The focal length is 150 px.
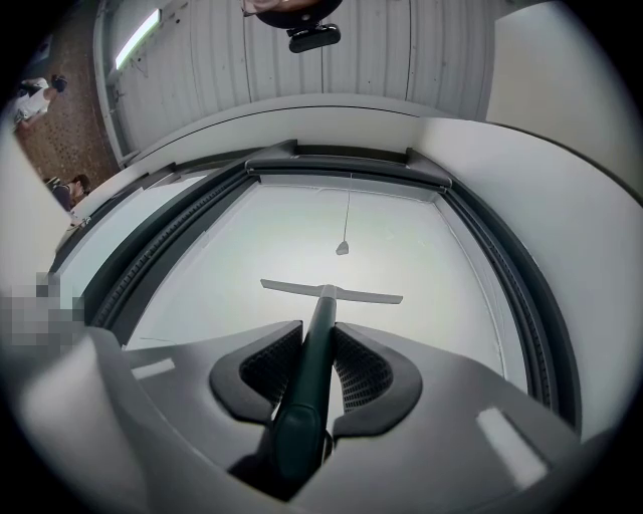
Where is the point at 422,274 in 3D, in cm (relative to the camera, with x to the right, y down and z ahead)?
(21.1, 4.5, 28.6)

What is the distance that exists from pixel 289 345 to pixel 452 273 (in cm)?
37.8

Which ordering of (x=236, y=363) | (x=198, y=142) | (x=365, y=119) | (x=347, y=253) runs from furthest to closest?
(x=198, y=142)
(x=365, y=119)
(x=347, y=253)
(x=236, y=363)

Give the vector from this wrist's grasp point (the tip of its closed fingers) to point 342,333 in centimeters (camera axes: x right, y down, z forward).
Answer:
(2.0, -0.1, -1.5)

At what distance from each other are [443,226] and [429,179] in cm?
17.9

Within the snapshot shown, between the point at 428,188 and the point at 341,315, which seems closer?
the point at 341,315

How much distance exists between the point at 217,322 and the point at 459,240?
2.022 feet

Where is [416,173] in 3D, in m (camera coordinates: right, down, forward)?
(0.330, -0.281, 0.448)

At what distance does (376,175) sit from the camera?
46.4 cm

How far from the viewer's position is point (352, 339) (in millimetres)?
80

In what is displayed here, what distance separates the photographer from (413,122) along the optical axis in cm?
77.0

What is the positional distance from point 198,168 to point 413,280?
6.501 ft

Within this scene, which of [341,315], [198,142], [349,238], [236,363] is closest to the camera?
[236,363]

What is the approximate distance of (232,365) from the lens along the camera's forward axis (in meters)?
0.044

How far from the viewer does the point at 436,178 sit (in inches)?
17.36

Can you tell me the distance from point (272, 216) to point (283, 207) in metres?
0.056

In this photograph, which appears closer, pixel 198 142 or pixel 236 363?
pixel 236 363

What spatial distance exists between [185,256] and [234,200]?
258 mm

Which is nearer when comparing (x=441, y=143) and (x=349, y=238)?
(x=349, y=238)

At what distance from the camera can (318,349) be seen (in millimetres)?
92

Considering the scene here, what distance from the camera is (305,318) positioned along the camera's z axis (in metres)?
0.227

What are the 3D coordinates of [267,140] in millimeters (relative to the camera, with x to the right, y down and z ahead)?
(-449, -933, 1046)

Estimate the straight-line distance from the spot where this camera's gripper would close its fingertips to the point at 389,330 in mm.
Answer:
169

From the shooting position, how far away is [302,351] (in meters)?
0.091

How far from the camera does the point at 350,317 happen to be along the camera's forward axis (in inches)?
9.05

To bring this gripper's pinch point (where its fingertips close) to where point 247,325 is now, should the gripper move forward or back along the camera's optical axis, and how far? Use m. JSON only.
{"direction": "forward", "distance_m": 0.108}

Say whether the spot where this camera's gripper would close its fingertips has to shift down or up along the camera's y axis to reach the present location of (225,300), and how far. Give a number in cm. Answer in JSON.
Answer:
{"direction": "down", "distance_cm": 3.4}
